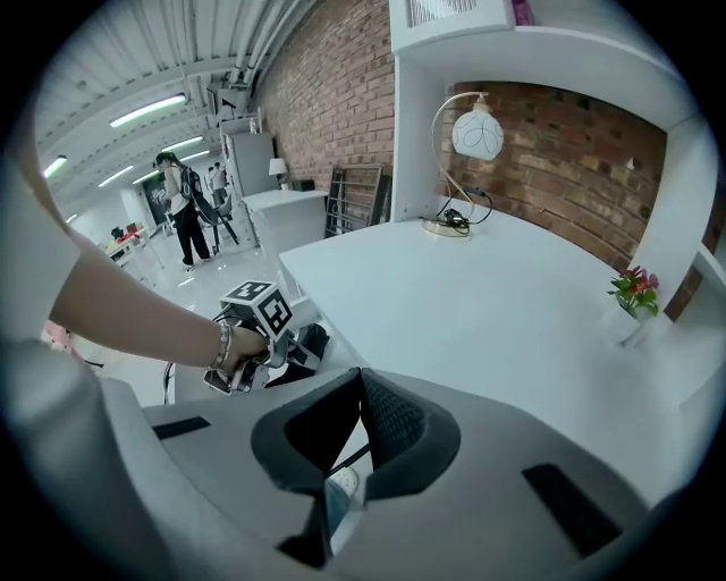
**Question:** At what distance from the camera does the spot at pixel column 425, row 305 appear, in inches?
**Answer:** Roughly 8.9 inches from the viewpoint.

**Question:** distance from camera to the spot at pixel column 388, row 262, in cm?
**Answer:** 32.0 centimeters.

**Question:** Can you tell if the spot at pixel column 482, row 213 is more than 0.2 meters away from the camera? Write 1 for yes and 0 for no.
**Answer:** 1

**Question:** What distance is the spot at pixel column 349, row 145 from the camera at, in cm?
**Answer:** Somewhere near 84.7 centimeters.

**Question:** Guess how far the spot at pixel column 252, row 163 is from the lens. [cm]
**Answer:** I'd estimate 151.9 centimeters.

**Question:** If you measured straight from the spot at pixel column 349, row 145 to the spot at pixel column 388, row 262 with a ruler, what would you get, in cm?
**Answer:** It's about 96.9 centimeters.

